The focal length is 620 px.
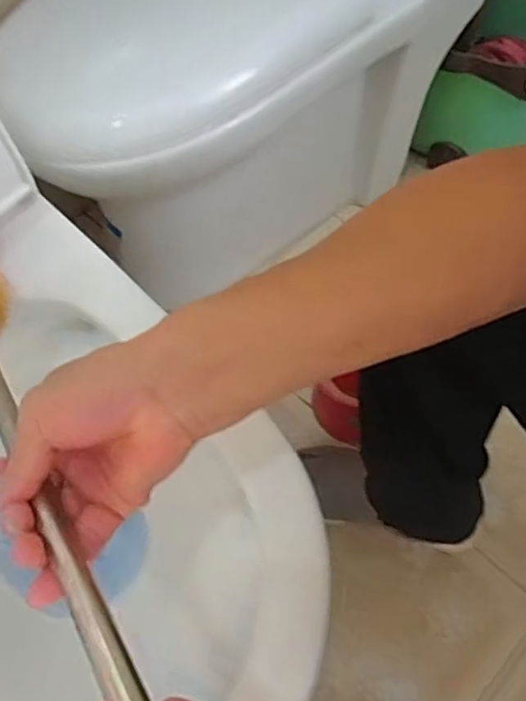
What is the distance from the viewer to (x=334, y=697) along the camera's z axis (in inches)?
29.12

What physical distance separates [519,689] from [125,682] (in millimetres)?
663

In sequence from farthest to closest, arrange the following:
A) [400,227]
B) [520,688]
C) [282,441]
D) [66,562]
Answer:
[520,688] > [282,441] > [400,227] > [66,562]

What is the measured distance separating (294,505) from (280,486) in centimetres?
1.8

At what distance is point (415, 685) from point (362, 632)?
0.08m

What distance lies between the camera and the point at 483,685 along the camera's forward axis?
29.65 inches

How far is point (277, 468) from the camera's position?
18.25 inches

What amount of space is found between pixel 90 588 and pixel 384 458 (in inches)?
18.41

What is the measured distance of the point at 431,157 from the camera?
1124 millimetres

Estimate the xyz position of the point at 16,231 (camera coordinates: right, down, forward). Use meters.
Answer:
(-0.234, -0.115, 0.568)

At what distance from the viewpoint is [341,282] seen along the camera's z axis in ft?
1.05

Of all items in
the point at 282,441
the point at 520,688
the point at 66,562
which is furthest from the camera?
the point at 520,688

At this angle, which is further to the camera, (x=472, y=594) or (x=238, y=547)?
(x=472, y=594)

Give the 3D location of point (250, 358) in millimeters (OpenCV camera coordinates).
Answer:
(-7, 3, 315)

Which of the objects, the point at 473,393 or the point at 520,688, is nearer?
the point at 473,393

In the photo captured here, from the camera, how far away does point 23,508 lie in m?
0.32

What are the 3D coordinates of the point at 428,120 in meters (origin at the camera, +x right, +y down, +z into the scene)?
(0.285, -0.404, 1.057)

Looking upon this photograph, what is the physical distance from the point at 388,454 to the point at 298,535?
0.28 metres

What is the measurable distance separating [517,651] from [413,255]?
2.114 feet

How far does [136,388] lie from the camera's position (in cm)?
30.4

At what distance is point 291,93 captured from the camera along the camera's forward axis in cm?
69.2

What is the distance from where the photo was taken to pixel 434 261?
0.32 meters

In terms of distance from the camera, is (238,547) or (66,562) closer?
(66,562)
